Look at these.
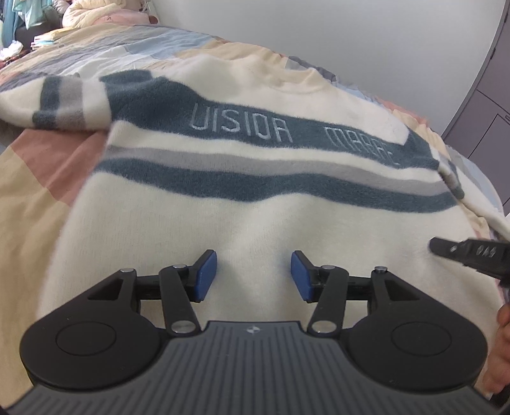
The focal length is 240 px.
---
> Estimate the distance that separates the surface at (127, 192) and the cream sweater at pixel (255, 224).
101 mm.
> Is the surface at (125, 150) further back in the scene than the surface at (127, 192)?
Yes.
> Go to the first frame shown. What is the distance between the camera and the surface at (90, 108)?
201 mm.
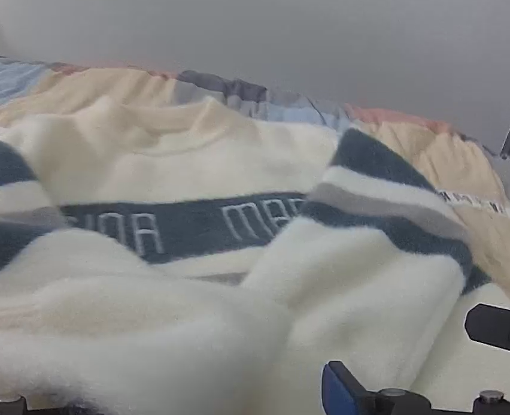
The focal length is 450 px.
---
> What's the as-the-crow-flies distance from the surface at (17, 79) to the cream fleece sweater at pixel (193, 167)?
439 mm.
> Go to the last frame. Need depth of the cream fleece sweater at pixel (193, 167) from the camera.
477 mm.
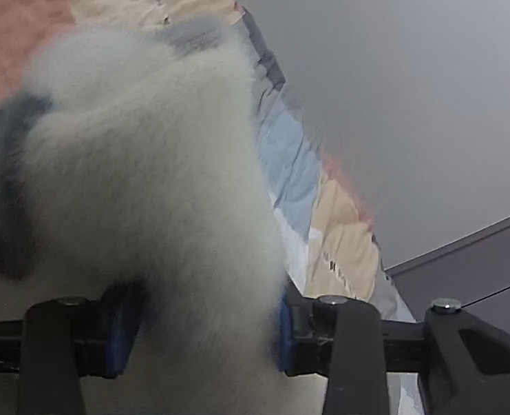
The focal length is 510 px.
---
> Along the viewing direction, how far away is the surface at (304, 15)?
1780 mm.
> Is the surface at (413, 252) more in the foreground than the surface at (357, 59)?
No.
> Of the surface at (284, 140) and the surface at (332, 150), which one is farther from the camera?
The surface at (332, 150).
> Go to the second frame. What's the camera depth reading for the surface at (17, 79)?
678 mm.
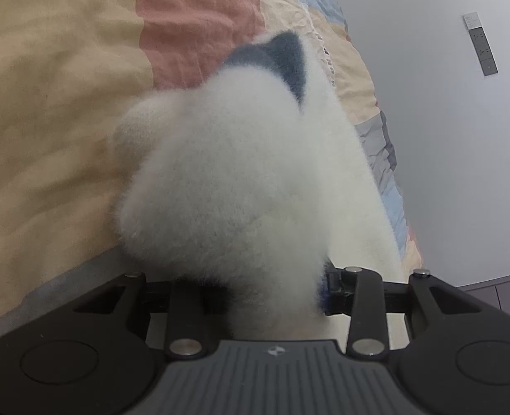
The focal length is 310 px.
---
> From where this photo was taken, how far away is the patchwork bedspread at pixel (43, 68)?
100 mm.
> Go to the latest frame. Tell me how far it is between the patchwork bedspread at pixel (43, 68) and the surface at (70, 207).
62 mm.
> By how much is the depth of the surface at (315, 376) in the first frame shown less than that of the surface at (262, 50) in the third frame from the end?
1592 mm.
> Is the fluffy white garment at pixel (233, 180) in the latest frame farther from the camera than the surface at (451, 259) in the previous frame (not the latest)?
No.
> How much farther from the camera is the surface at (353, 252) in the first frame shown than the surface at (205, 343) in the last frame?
129 mm.
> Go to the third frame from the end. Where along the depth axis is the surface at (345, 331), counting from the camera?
285 mm.
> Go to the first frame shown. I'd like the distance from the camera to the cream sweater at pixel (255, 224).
184 mm.
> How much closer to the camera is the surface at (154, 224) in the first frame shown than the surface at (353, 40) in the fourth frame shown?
1315 mm.
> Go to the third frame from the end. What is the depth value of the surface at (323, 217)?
390 mm.
